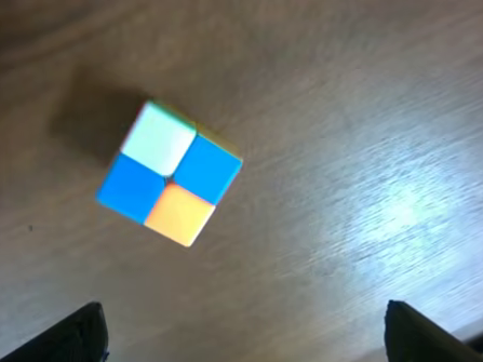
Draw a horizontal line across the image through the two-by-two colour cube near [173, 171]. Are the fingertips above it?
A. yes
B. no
B
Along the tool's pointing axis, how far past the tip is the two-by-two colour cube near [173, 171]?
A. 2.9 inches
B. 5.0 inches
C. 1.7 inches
A
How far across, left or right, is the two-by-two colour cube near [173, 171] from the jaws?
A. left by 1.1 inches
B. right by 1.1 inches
A
